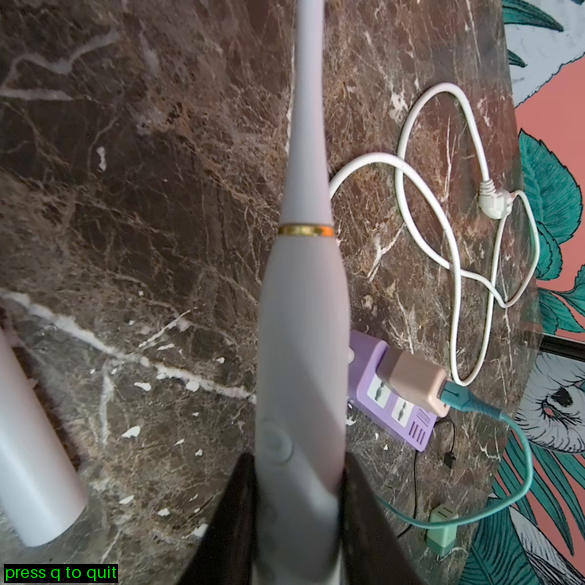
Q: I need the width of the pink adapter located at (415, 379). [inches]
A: approx. 1.2 inches
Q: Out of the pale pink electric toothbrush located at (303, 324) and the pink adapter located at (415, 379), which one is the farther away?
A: the pink adapter
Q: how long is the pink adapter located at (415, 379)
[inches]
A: approx. 1.8 inches
